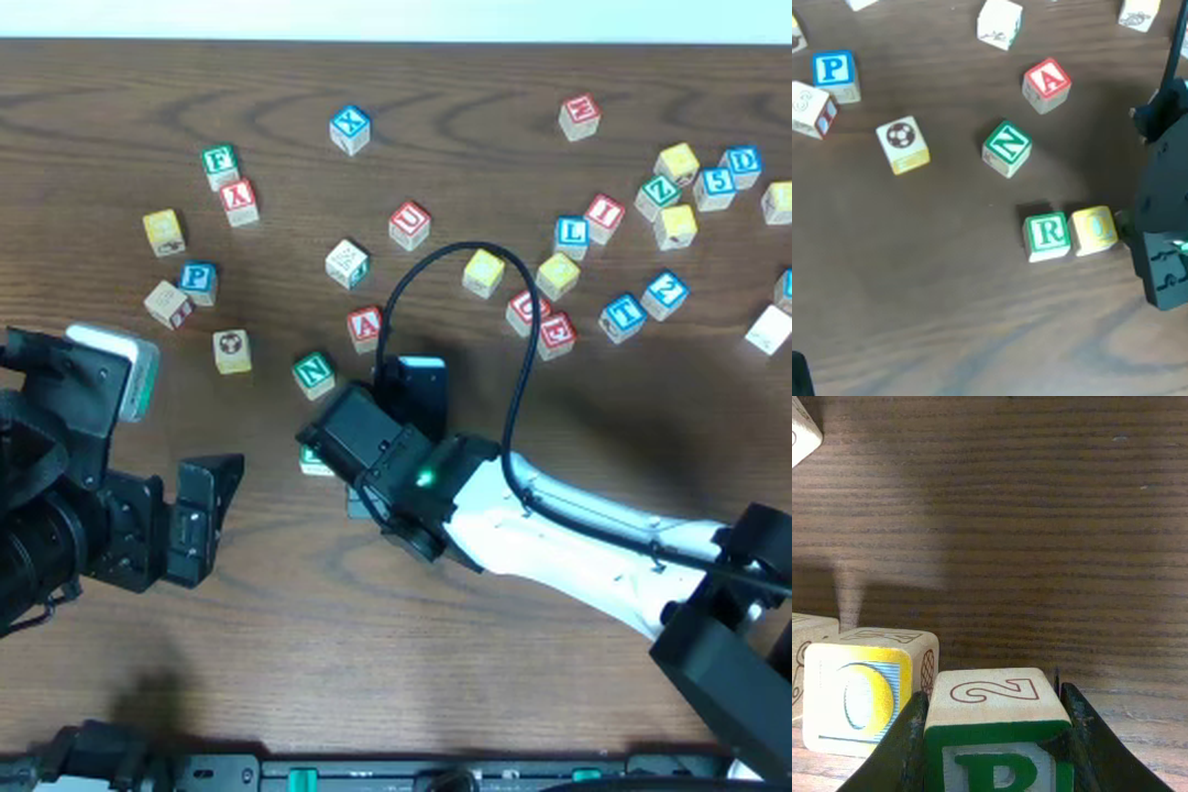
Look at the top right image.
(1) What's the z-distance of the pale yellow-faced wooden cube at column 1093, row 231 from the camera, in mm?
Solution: About 401 millimeters from the camera.
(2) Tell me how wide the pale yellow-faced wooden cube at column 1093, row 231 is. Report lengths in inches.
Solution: Around 1.3 inches across.
